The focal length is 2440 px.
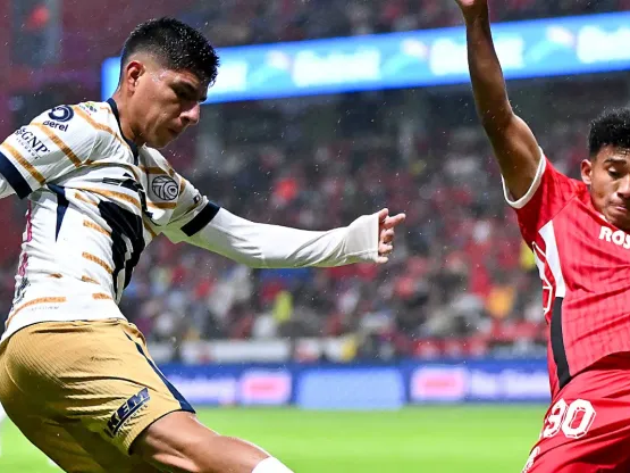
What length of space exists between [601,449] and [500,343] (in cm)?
2730

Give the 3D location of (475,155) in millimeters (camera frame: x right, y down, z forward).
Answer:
(2906, -1474, 44255)

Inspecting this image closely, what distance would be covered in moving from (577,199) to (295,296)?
108 ft

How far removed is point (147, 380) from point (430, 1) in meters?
37.8

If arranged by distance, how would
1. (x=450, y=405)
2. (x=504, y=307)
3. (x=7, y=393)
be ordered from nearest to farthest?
(x=7, y=393) → (x=450, y=405) → (x=504, y=307)

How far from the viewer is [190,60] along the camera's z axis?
25.3 feet

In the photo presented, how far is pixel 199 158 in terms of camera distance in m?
47.7

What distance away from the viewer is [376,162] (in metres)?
45.3

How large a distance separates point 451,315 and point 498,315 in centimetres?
74

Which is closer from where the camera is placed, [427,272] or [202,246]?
[202,246]

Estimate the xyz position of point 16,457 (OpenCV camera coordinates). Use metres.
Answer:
(-2.46, 1.82, 20.06)

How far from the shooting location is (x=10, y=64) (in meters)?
48.7

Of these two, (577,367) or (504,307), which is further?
(504,307)

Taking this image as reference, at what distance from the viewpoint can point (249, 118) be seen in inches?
1904

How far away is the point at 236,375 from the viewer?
3406 centimetres

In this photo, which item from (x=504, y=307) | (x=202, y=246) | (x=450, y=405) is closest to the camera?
(x=202, y=246)

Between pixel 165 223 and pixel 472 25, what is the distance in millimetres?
1200

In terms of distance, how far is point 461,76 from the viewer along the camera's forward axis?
42.8 meters

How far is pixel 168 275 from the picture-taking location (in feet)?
145

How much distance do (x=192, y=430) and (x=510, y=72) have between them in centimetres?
3493

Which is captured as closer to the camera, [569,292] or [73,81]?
[569,292]

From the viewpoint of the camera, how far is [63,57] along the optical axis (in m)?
49.8

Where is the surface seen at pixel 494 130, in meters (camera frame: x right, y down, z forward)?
(0.58, -0.34, 7.88)
